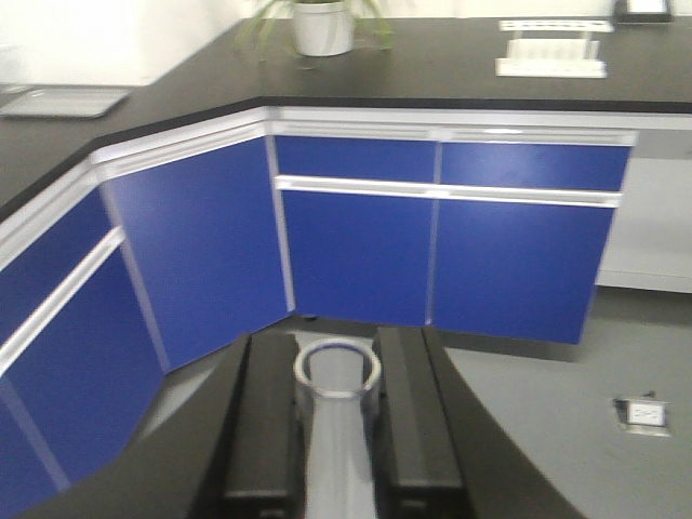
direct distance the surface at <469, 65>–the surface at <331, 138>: 37 centimeters
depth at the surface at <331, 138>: 122 centimeters
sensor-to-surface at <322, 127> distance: 121 centimeters
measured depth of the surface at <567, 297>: 134 centimeters
